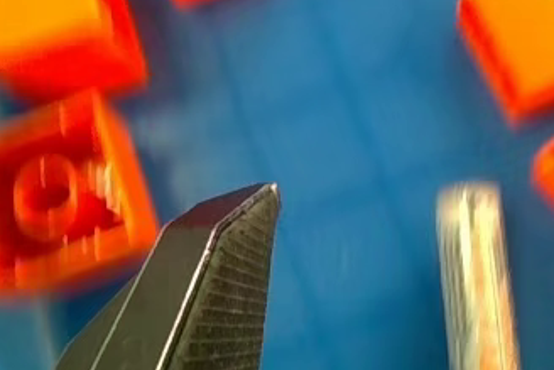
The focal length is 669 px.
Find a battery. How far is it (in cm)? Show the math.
Pixel: (482, 331)
Opposite edges: (445, 316), (514, 309)
Size in the image = √((514 - 445)² + (316 - 309)²) = 69 px
Actual size ≈ 1.5 cm
Distance from the camera = focal length · actual size / size in the image = 669 · 1.5 / 69 = 14.5 cm
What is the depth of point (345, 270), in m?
0.150
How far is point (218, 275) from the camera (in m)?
0.075
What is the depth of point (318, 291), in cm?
14.9
